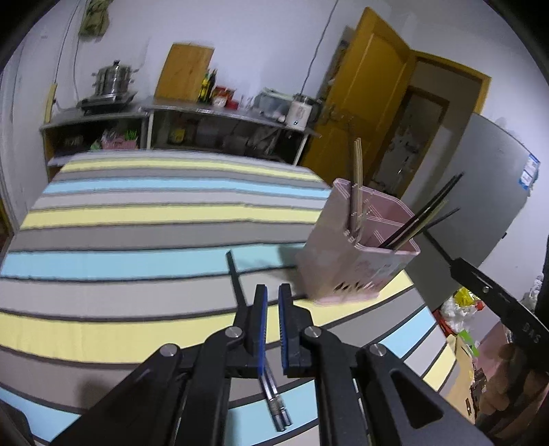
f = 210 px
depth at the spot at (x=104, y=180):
31 cm
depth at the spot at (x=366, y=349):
6 cm
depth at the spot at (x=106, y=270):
20 cm
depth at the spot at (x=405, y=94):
220 cm
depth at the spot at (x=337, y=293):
27 cm
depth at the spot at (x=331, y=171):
173 cm
